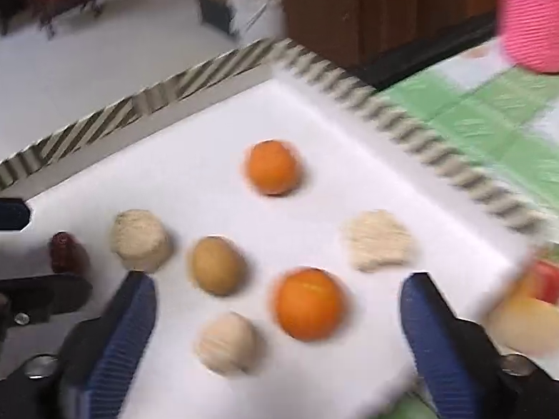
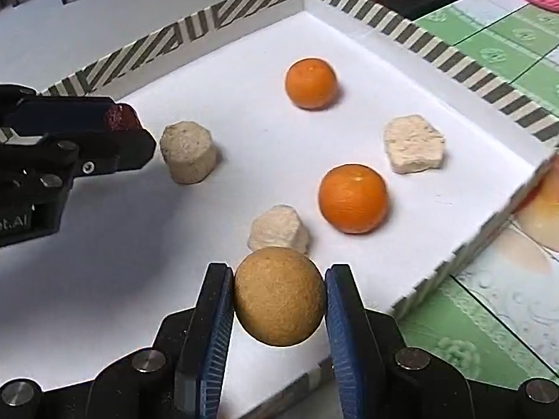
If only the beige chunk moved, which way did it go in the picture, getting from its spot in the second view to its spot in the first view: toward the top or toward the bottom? toward the bottom
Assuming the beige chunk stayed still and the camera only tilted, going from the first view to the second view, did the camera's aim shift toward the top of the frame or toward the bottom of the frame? toward the bottom of the frame
